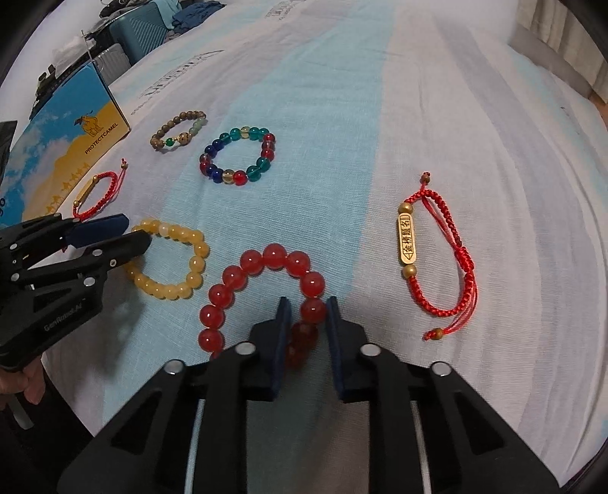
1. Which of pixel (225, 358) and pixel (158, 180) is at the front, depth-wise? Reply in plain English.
That's pixel (225, 358).
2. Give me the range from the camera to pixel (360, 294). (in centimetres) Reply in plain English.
I'd say 11.8 centimeters.
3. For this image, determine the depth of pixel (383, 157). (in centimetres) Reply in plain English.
Close to 15.6 centimeters.
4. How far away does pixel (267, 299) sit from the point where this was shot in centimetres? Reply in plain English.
12.3 centimeters, roughly.
